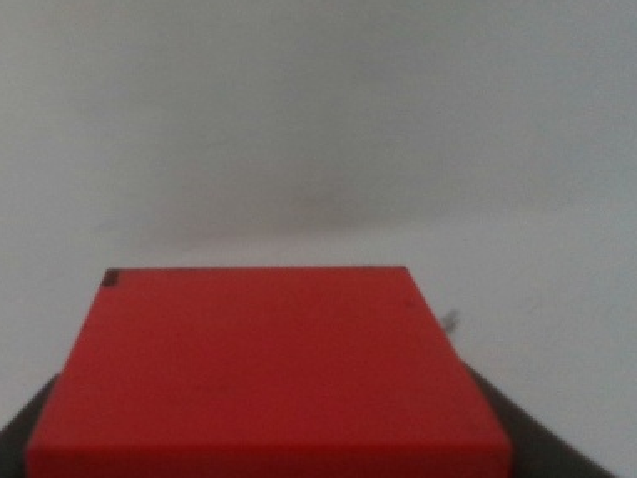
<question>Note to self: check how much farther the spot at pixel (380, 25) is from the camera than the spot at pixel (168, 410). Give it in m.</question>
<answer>0.074 m.</answer>
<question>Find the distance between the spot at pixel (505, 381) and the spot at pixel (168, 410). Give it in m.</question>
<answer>0.117 m.</answer>
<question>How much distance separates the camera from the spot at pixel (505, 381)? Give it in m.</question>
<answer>0.190 m.</answer>
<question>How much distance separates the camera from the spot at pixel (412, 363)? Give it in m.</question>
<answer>0.110 m.</answer>
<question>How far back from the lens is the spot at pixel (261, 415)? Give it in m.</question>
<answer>0.093 m.</answer>
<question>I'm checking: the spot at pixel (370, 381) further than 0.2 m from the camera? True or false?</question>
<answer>False.</answer>
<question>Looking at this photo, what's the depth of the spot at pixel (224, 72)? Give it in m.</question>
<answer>0.164 m.</answer>
